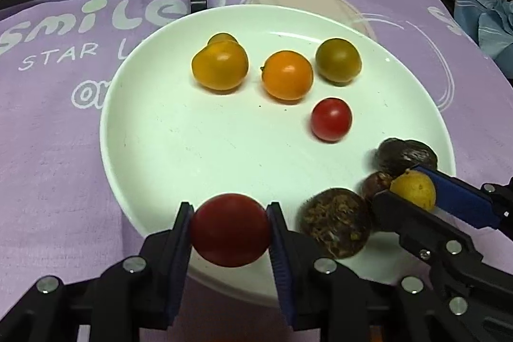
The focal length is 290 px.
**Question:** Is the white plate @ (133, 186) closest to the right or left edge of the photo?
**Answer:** Left

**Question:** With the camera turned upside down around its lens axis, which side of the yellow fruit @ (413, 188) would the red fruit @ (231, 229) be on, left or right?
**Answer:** Right

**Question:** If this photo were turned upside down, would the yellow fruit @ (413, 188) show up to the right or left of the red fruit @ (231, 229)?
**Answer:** Left

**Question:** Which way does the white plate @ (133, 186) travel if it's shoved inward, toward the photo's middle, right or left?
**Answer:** Right

